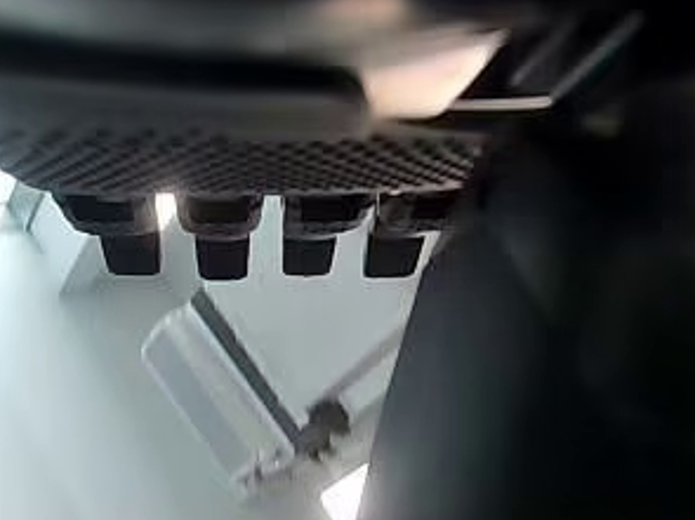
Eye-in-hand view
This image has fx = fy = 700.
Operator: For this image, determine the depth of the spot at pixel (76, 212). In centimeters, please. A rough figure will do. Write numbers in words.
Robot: Eleven centimetres
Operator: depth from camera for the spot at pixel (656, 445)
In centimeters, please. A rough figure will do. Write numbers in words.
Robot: Five centimetres
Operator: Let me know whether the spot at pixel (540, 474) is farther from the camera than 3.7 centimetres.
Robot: Yep
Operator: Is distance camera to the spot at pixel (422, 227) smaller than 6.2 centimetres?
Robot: Nope
